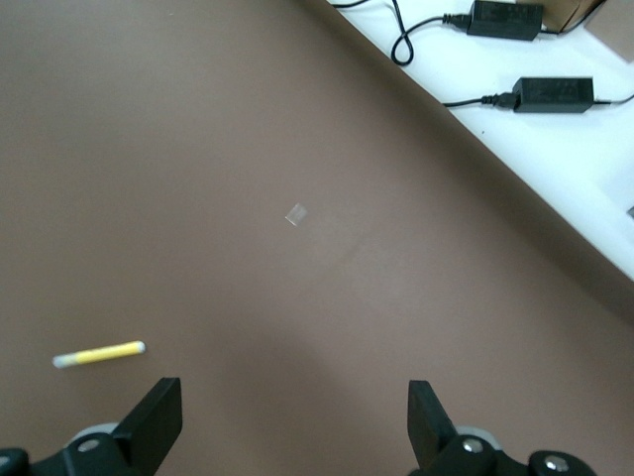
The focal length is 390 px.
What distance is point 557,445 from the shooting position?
0.505 m

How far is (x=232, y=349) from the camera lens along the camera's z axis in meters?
0.555

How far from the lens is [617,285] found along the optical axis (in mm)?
533

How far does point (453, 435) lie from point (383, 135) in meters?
0.532

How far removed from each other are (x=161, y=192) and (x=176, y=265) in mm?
119

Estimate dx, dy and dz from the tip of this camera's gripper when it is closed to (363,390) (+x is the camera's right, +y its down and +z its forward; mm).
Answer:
(70, 144, 370)

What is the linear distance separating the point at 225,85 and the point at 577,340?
650 mm

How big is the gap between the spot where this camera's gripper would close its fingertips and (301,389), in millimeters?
403

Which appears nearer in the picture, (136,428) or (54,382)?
(136,428)

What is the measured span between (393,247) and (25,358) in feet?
1.895

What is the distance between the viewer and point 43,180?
620mm

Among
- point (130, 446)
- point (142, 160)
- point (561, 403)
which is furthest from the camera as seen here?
point (142, 160)

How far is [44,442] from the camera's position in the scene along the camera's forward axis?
1.810 feet

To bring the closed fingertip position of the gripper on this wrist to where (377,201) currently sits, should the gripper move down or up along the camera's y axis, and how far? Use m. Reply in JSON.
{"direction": "up", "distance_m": 0.123}

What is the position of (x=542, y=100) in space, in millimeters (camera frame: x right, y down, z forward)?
(330, -210, 565)

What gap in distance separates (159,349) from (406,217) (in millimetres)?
412

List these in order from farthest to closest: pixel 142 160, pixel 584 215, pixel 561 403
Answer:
1. pixel 142 160
2. pixel 584 215
3. pixel 561 403

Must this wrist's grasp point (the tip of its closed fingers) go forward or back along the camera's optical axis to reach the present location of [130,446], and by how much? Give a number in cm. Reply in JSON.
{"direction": "back", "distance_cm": 5.1}

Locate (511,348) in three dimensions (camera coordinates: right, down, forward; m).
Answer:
(0.266, 0.147, 0.529)

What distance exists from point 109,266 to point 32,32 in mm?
448

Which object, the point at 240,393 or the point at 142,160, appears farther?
the point at 142,160

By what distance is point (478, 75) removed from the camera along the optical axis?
60.6 centimetres

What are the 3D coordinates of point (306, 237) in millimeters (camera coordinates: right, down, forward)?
(-20, -7, 575)

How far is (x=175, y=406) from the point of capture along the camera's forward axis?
0.146 metres

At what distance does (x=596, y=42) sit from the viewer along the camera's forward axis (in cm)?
60.0

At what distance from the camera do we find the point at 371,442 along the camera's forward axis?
0.522 metres
